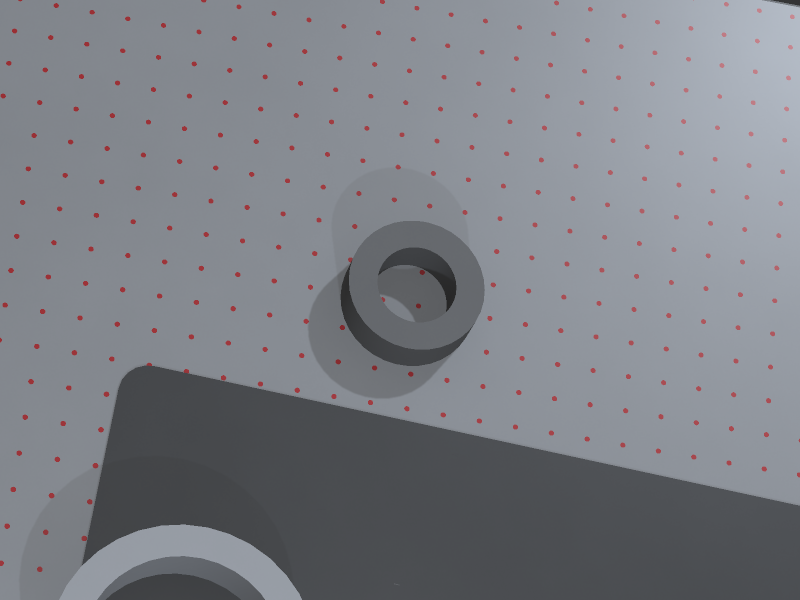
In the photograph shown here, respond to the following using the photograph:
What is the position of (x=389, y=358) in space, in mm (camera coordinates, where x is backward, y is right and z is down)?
(-1168, -4, 23)

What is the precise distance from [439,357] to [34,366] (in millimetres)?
161

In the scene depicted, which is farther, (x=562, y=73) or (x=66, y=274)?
(x=562, y=73)

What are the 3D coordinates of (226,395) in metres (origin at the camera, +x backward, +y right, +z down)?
(-1.152, -0.068, 0.037)

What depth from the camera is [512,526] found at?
3.790ft

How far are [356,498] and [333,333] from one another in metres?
0.069

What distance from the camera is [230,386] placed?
1154mm

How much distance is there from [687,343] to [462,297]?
0.100 m

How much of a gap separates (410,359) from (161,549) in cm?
13.4

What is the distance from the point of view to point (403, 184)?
120.0 centimetres

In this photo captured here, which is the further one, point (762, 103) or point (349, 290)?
point (762, 103)

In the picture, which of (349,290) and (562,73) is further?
(562,73)

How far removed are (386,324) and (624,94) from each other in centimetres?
16.0

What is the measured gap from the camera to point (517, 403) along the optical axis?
1.175 metres

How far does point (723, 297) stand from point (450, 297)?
0.118m

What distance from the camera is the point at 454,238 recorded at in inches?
46.26

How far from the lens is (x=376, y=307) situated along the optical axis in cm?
115.8

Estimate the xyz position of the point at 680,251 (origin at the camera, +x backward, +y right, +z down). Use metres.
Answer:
(-1.214, 0.116, -0.020)

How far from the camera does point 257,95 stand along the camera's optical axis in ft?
3.944

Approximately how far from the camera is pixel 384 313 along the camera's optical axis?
115.7 cm

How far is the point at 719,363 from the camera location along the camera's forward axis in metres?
1.199
